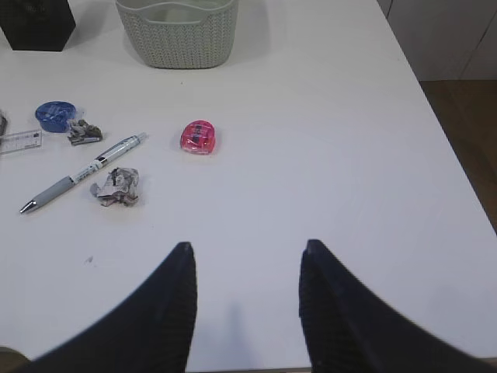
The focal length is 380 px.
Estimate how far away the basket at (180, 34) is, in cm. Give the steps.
Physical size ≈ 13.5 cm
Opposite edges: (127, 34), (234, 34)
Size in pixels = 234 - 127 = 107 px
Distance from the camera = focal length × physical size / size in pixels = 380 × 13.5 / 107 = 47.9 cm
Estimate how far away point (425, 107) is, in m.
0.484
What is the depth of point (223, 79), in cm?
51.8
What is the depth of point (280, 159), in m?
0.429
